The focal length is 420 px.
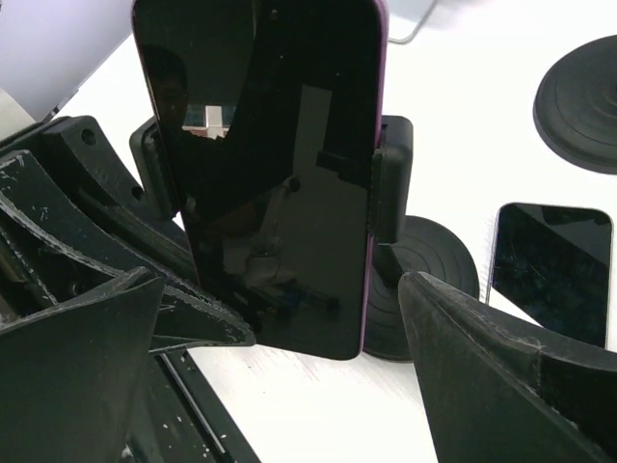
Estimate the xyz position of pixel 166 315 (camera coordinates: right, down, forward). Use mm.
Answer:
(-63, 37, 180)

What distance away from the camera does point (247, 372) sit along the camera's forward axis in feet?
1.133

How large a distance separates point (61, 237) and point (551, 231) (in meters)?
0.305

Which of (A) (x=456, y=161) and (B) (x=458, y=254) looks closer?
(B) (x=458, y=254)

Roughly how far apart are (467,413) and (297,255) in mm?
74

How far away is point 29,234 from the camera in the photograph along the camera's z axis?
150 mm

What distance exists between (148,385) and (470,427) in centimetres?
33.6

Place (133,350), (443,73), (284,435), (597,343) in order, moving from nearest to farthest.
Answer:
(133,350), (597,343), (284,435), (443,73)

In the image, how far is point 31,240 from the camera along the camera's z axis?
15.2cm

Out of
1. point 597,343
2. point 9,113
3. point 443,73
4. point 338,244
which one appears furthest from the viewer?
point 443,73

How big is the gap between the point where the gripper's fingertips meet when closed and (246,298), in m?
0.029

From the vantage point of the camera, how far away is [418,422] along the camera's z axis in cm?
29.5

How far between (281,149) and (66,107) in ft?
1.807

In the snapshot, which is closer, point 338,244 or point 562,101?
point 338,244

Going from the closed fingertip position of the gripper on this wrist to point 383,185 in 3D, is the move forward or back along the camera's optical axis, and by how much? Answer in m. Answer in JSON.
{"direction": "back", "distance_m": 0.025}

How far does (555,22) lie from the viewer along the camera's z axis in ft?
1.181

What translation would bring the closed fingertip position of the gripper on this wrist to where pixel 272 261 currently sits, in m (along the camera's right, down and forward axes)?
(-0.003, -0.006, 0.007)

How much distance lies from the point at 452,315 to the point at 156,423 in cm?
32.9

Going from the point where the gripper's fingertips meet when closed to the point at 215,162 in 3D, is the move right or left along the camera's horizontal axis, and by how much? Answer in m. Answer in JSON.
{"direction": "left", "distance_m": 0.019}

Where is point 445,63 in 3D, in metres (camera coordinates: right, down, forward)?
(0.124, -0.152, 0.381)

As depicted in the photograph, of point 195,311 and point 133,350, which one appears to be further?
point 195,311

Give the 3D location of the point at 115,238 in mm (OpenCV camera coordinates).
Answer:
(-80, 3, 167)

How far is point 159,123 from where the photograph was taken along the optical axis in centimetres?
12.9

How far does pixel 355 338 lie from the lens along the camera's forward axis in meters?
0.172

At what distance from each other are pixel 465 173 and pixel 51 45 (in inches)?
21.96

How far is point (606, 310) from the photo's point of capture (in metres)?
0.277

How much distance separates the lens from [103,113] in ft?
1.693
